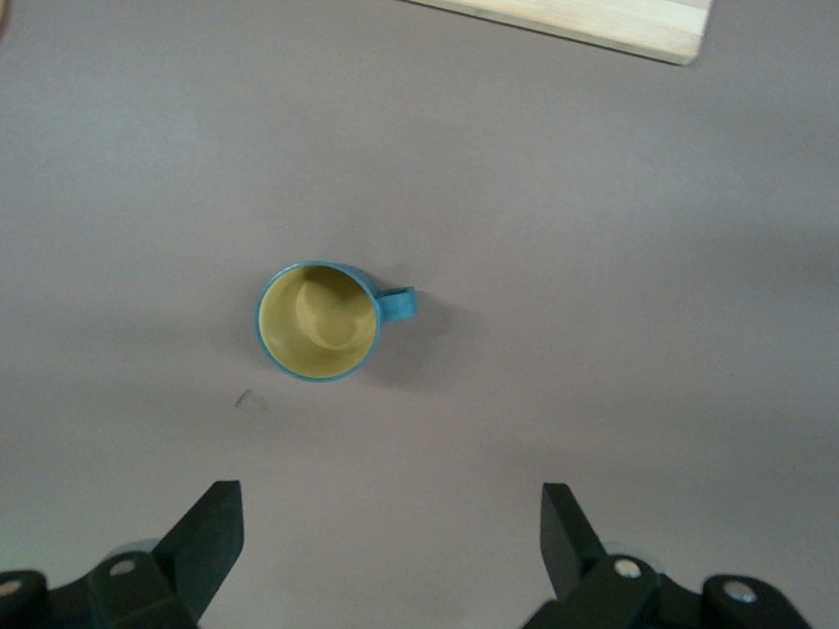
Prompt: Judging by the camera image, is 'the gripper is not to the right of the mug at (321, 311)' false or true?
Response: false

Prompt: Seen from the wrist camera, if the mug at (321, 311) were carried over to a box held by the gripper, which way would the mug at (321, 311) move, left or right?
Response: right

